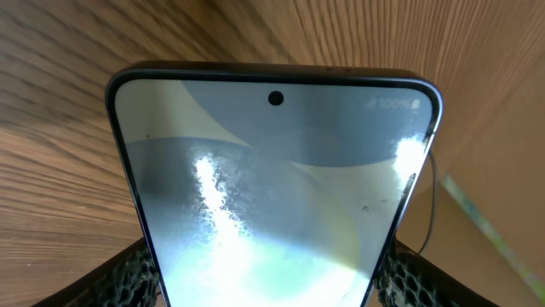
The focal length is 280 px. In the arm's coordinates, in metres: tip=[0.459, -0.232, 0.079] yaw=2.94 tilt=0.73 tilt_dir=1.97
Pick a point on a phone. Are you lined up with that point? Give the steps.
Phone: pixel (273, 152)
Where the gripper would land if lowered straight down: (270, 251)
Error right in the image ≈ 0.008 m
Error up in the image ≈ 0.038 m
Image right, in the arm's axes = (cos(yaw), sin(yaw)) = (cos(2.94), sin(2.94)) = (-0.980, 0.200)
Image up, in the arm's axes = (-sin(yaw), cos(yaw)) = (-0.200, -0.980)
Move = error right × image right + error up × image up = 0.008 × (-0.980, 0.200) + 0.038 × (-0.200, -0.980) = (-0.015, -0.036) m
New position = tip + move = (0.459, -0.232) + (-0.015, -0.036) = (0.444, -0.268) m
Length of the move = √((-0.015)² + (-0.036)²) = 0.039 m
Lined up (within 0.02 m)? 0.039 ≥ 0.02, so no
